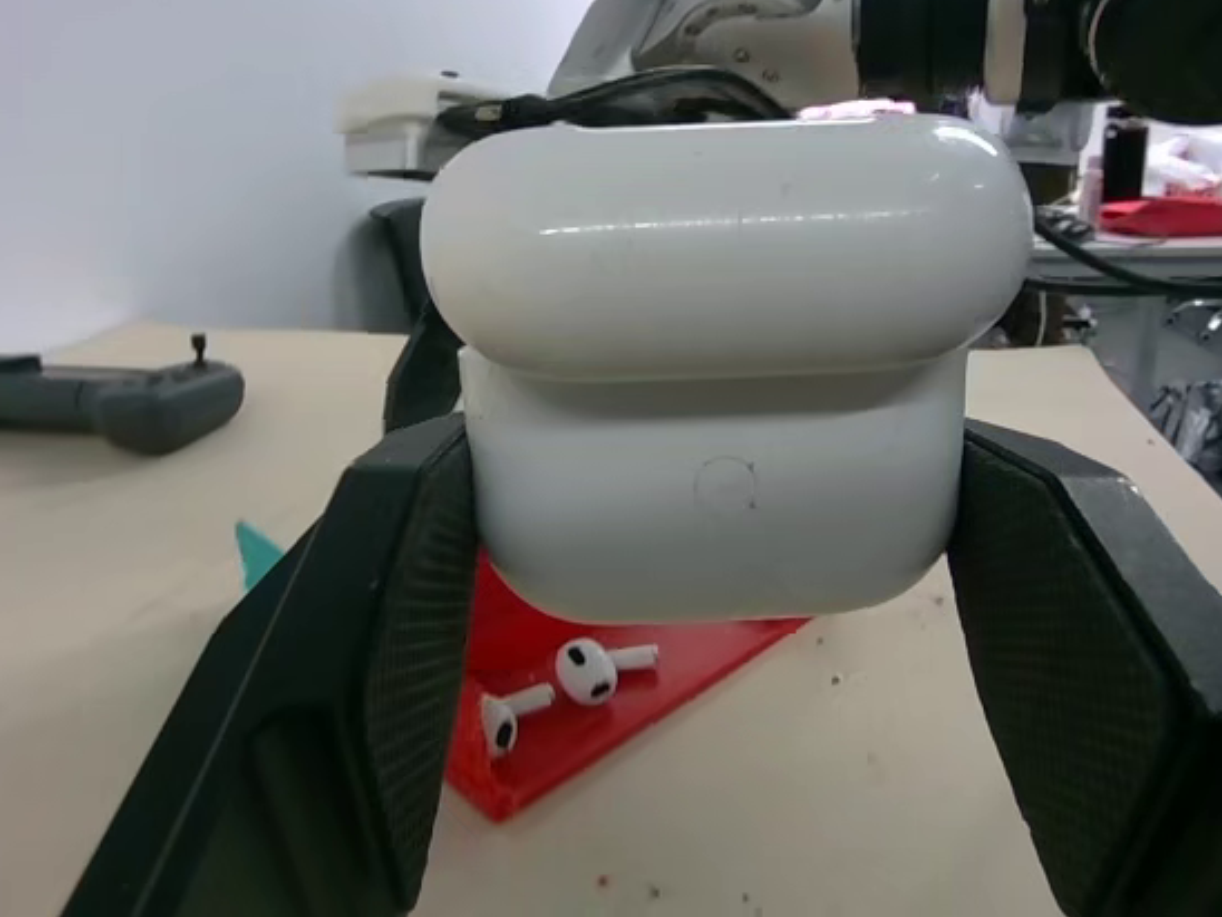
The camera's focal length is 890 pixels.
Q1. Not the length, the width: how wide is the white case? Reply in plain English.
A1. About 2 in across.

